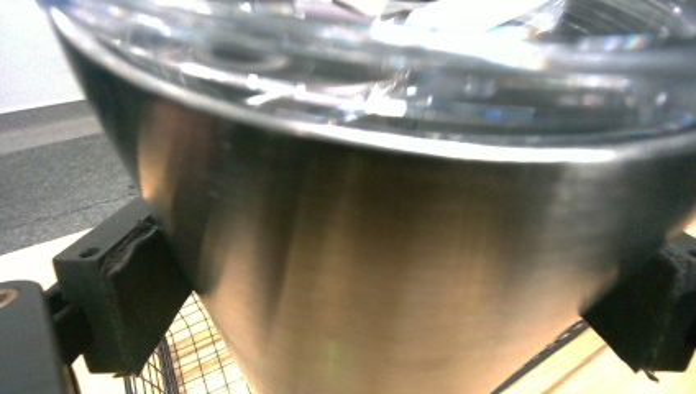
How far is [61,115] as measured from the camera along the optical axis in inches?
52.37

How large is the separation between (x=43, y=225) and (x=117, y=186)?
0.701 ft

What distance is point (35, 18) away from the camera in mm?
1133

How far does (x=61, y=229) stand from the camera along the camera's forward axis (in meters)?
0.996

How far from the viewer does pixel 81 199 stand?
3.540 feet

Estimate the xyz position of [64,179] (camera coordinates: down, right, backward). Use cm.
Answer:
(-5.3, -90.8, -113.6)

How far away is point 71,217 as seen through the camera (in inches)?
40.41

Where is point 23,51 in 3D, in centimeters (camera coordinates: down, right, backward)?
(-48.0, -106.9, -117.2)

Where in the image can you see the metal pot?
[370, 271]

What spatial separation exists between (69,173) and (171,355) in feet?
3.947

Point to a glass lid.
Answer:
(394, 74)

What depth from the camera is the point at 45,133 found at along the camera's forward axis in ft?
4.154

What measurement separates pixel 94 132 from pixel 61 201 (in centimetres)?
34.5

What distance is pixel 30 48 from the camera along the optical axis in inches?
46.28

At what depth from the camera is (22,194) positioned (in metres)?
1.082

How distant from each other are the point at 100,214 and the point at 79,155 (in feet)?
1.102
